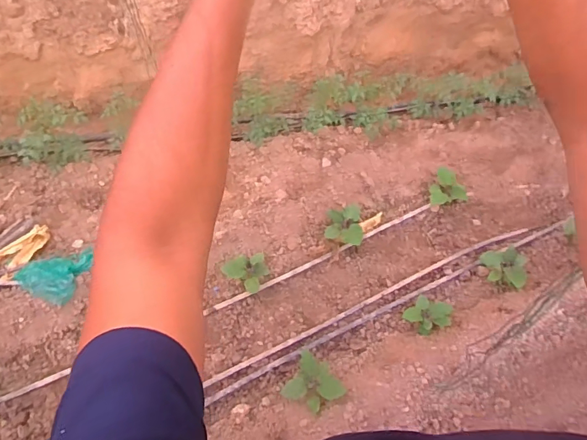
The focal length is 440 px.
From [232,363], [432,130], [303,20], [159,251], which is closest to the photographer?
[159,251]

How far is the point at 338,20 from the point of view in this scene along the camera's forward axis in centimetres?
244.4

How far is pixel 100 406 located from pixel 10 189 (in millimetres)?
2156

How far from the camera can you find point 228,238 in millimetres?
1986

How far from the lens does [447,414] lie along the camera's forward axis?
1.634 m

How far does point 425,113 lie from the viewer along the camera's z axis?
2702mm

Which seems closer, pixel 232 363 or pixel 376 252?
pixel 232 363

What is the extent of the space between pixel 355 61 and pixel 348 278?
134.0cm

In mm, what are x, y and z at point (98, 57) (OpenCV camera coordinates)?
(-985, -821, 2222)

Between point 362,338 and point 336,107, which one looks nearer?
point 362,338

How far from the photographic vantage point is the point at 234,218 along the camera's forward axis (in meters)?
2.049

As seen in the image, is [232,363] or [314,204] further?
[314,204]

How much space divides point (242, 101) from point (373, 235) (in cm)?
97.1

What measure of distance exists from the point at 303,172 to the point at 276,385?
1142mm

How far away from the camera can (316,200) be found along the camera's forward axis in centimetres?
219.9

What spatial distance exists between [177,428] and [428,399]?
5.119 ft

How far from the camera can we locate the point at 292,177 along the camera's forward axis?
233.7cm

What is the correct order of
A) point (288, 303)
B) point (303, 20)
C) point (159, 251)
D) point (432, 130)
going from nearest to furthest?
point (159, 251) < point (288, 303) < point (303, 20) < point (432, 130)

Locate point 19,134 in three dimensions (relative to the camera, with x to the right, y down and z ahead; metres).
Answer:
(-1.234, -0.387, 1.982)

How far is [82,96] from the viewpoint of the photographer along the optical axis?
2.292 metres

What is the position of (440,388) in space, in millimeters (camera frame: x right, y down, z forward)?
(550, 630, 1644)

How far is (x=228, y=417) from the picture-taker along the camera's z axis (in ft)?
5.214

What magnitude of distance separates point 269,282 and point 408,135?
1329 millimetres
